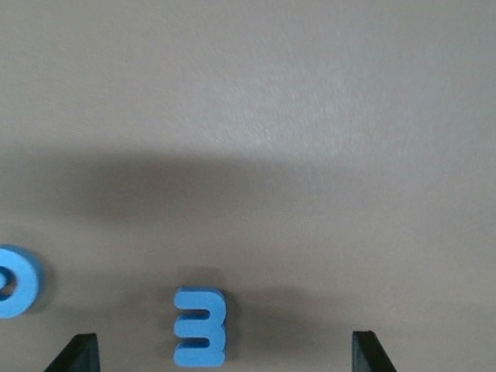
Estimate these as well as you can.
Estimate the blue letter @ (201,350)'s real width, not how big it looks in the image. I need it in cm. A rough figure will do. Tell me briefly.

Side to side, the width of the blue letter @ (201,350) is about 2cm.

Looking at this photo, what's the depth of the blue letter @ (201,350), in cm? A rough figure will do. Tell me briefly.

Seen from the camera, the blue letter @ (201,350) lies at a depth of 20cm.

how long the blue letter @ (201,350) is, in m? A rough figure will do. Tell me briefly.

The longest measurement of the blue letter @ (201,350) is around 0.04m.

